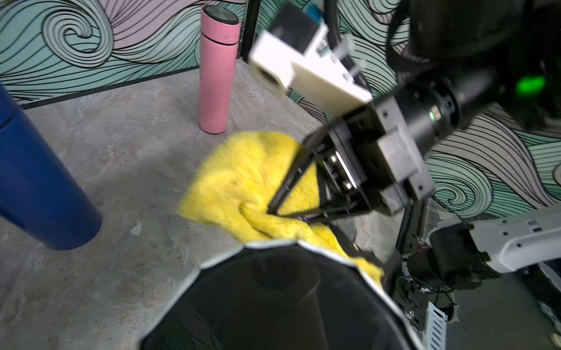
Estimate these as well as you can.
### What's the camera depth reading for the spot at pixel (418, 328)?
about 36.3 centimetres

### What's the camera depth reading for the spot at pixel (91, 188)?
about 32.1 centimetres

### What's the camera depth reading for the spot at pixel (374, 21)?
about 50.9 centimetres

